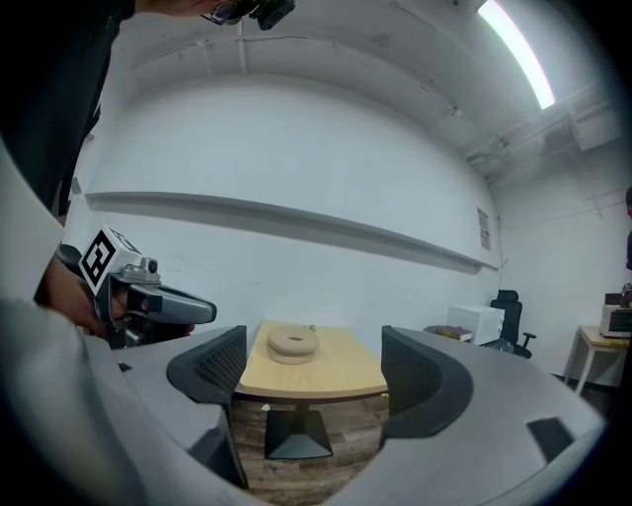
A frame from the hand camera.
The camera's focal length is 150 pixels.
farther from viewpoint the point at 380,309 vs the box at 293,342 ... the point at 380,309
farther from viewpoint the point at 262,287 vs the point at 284,328 ... the point at 262,287
farther from viewpoint the point at 258,185 vs the point at 349,262 ... the point at 349,262
the point at 262,287 → the box at 293,342 length ... 50.7 cm
estimated depth of the point at 325,130 ... 99.3 cm
real distance the point at 325,130 to the point at 380,309 ... 150.6 cm
the point at 289,287 depth value ... 99.9 cm
